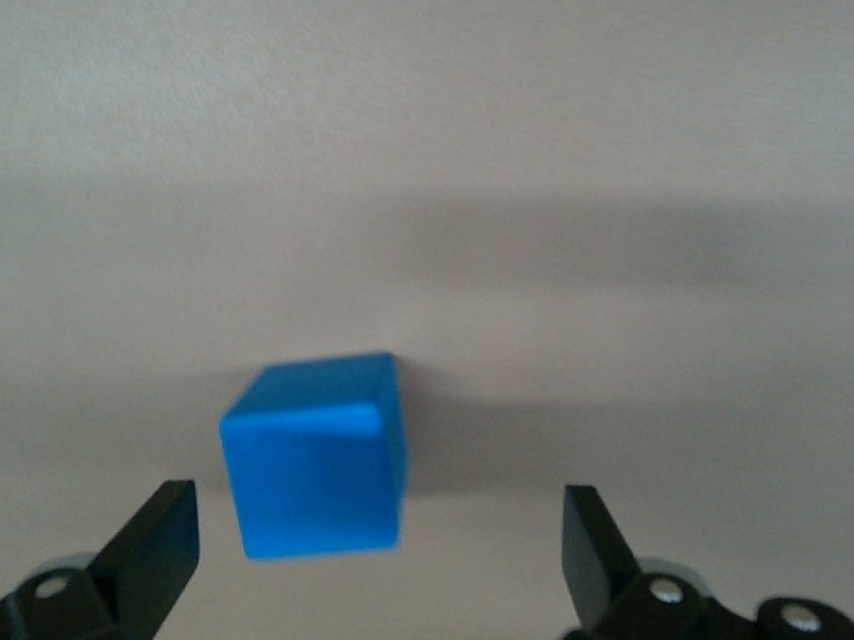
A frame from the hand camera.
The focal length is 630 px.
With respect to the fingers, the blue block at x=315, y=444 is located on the left.
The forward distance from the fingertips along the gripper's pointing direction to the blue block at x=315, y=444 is 22 millimeters.
